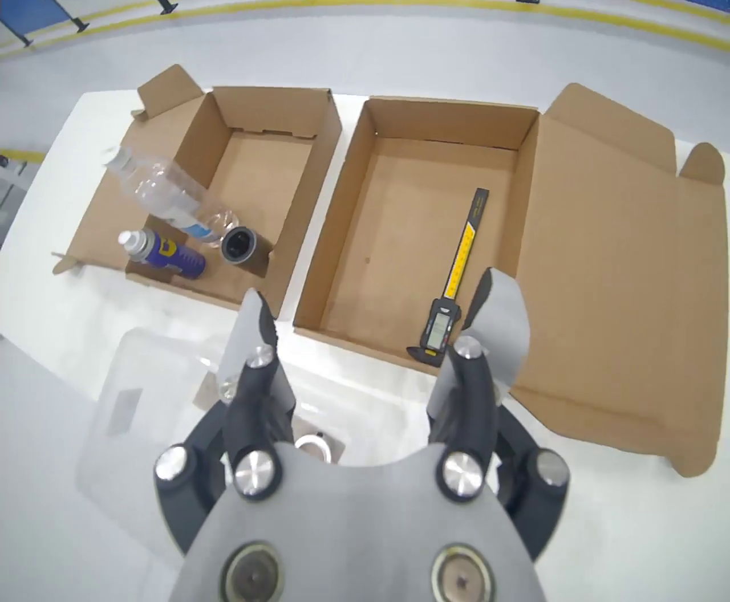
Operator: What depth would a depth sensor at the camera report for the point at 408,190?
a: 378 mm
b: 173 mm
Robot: a
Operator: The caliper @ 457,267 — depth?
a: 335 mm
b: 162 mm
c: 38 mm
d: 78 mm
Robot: a
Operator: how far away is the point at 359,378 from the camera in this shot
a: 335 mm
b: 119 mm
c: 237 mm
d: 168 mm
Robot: a
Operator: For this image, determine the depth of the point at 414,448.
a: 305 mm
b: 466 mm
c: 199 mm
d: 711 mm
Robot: a
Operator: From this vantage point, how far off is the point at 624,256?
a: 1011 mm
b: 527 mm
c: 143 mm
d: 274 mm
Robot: d
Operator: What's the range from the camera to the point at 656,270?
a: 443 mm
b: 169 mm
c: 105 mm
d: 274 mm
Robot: d
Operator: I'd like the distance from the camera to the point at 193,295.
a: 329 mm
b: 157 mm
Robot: a
